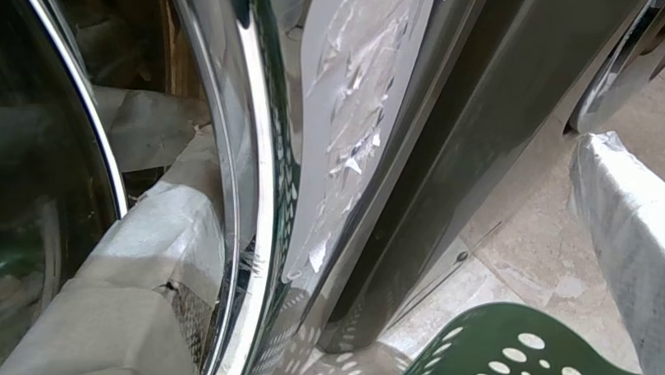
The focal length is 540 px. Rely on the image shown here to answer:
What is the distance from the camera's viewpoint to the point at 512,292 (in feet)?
2.657

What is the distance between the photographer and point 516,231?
0.877 m

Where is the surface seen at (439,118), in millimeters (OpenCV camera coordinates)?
(61, -40, 301)

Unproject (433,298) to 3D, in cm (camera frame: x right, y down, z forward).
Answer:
(14.8, 16.0, 78.3)

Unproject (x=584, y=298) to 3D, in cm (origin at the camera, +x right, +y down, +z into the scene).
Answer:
(39.9, 17.4, 83.1)

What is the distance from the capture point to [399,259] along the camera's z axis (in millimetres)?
462

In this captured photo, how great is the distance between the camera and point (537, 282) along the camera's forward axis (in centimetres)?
83.0

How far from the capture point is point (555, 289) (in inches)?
32.70

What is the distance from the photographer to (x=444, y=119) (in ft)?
0.993

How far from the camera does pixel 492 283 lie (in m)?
0.816

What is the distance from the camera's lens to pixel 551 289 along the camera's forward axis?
829 millimetres

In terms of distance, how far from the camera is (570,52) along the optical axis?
0.288 m
